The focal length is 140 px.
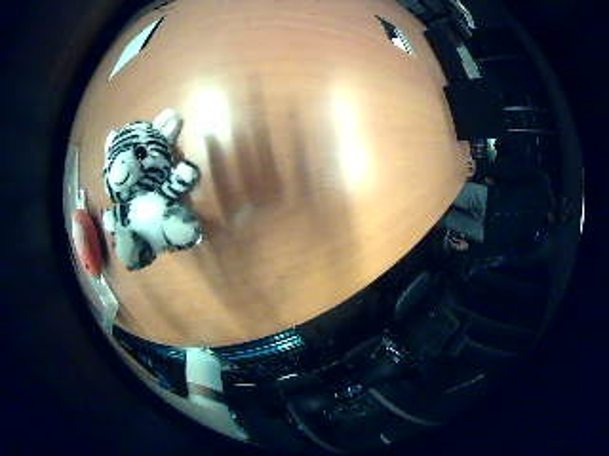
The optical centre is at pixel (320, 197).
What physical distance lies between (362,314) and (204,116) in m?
2.214

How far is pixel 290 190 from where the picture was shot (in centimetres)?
18.9

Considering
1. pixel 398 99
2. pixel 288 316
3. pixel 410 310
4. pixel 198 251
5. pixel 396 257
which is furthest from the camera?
pixel 410 310

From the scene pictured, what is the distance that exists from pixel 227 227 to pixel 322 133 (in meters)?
0.183

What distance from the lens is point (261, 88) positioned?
0.503 ft

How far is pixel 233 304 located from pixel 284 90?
0.333 m

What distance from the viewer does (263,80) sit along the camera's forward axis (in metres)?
0.152

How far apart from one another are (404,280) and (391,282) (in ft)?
0.765

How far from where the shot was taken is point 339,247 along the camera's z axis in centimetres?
23.7

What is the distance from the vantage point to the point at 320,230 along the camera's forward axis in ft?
0.711

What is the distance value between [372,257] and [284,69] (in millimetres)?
376

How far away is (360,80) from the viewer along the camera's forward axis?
22.0 cm

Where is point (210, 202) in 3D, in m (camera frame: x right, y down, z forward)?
(-0.137, 0.009, 0.145)

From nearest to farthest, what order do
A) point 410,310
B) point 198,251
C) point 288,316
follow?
point 198,251
point 288,316
point 410,310

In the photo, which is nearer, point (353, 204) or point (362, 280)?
point (353, 204)

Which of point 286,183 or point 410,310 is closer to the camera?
point 286,183

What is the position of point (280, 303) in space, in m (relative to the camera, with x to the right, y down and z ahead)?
(-0.071, 0.183, 0.199)

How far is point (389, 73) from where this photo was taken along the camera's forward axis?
0.254 metres

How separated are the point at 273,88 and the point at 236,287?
0.953 ft

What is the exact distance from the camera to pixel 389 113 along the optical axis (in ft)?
0.850

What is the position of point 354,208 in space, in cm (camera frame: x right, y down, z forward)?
(5.6, 2.2, 24.1)

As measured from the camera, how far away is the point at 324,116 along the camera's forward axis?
0.650 feet

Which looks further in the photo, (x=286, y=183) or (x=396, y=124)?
(x=396, y=124)
